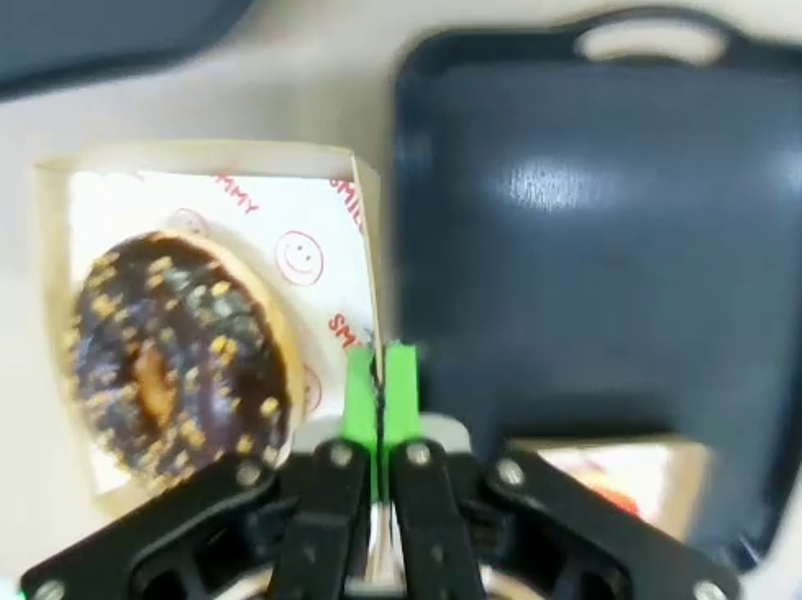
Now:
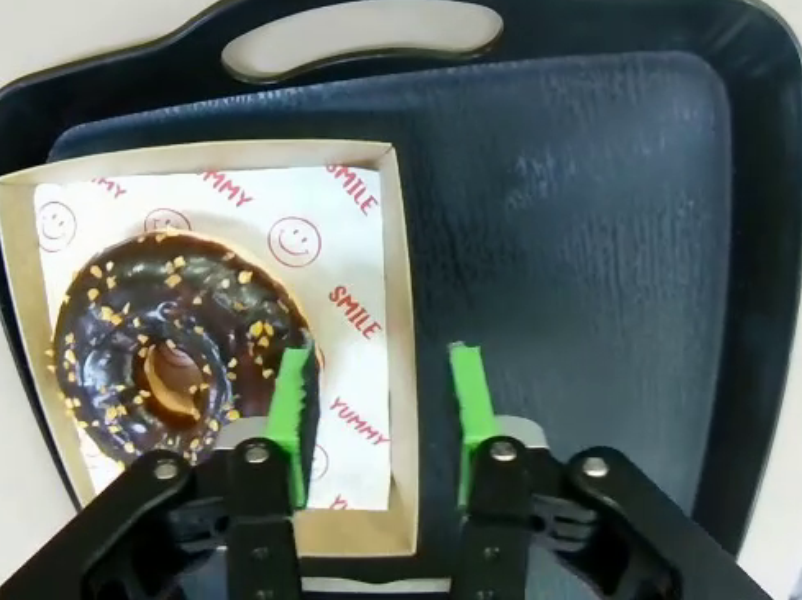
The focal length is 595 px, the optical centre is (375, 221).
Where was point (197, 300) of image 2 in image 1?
moved
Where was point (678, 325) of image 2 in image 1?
[791, 235]
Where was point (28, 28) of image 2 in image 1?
out of view
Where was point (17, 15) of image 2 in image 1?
out of view
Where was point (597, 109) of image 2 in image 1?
[756, 100]
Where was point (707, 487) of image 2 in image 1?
out of view
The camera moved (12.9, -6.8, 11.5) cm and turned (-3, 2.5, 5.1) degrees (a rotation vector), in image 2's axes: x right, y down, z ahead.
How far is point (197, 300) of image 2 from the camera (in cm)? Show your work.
Match in image 1: it moved, so can't triangulate
Depth by eye ~ 16.8 cm
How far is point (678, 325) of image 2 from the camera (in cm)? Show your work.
Match in image 1: (791, 235)
Lens distortion: too large to triangulate
Depth by eye ~ 20.0 cm
